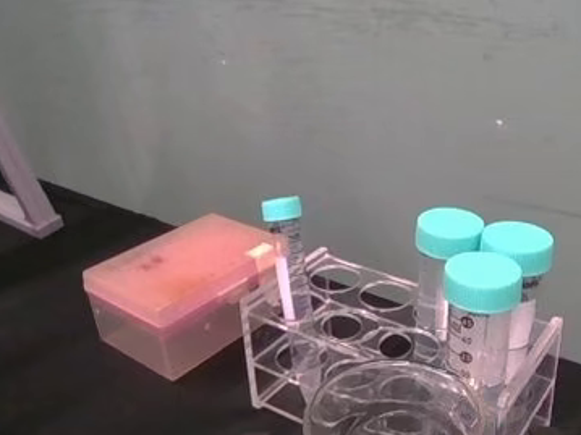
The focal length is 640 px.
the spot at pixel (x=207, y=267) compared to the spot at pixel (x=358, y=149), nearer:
The spot at pixel (x=207, y=267)
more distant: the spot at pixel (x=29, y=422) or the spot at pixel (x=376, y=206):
The spot at pixel (x=376, y=206)
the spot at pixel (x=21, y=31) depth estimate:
116.0 centimetres
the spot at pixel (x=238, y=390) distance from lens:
39.3 centimetres
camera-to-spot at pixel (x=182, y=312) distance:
39.4 centimetres
